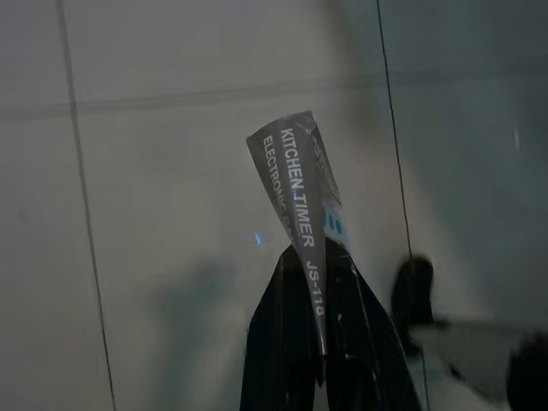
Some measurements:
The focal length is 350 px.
1. The spot at 217,267 and the grey folded paper wrapper at 297,183: distance? Answer in a sentence.
The estimated distance from the grey folded paper wrapper at 297,183 to the spot at 217,267 is 0.570 meters.
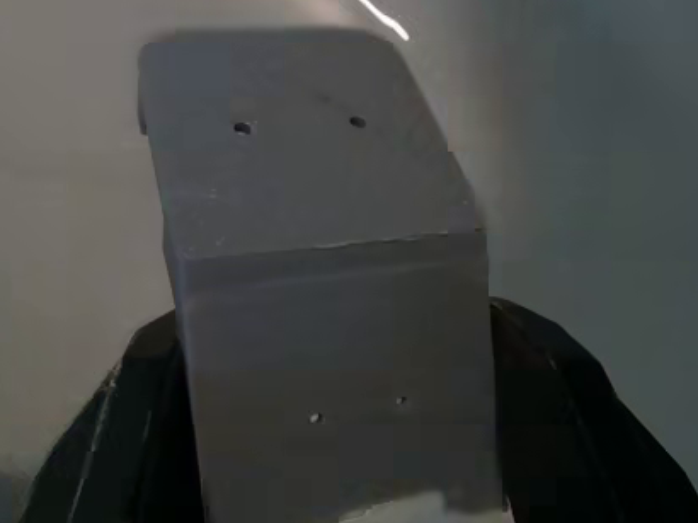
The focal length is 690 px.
2. The spot at 235,450 and the small grey box at 308,287: distance? Answer in a sentence.
The estimated distance from the small grey box at 308,287 to the spot at 235,450 is 0.022 meters.
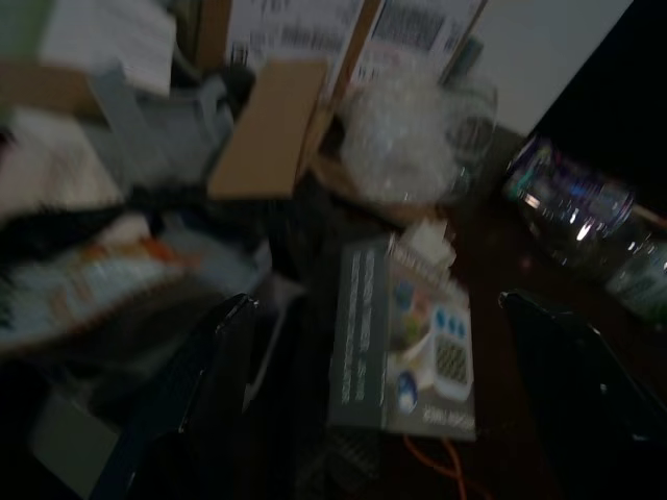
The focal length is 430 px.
3. The boxed white gadget at 416,354 and the spot at 264,39: distance? Answer in a sentence.
The estimated distance from the spot at 264,39 to the boxed white gadget at 416,354 is 0.270 meters.
